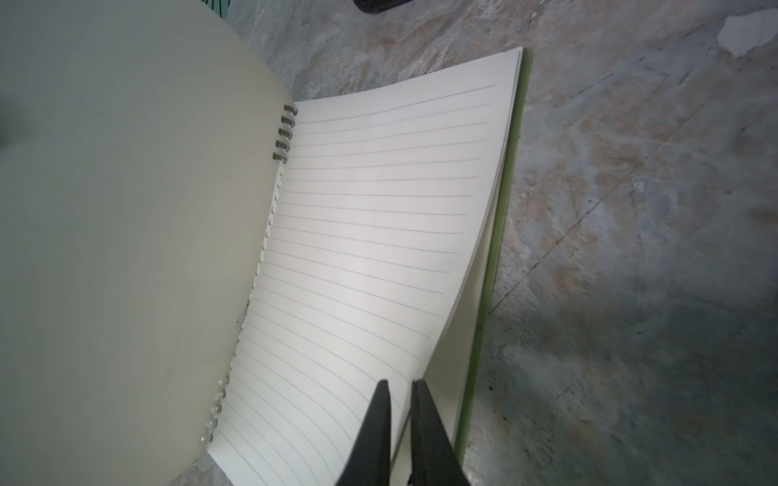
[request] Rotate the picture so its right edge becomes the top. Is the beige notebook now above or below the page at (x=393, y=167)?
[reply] below
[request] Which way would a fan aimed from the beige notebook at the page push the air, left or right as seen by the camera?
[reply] right
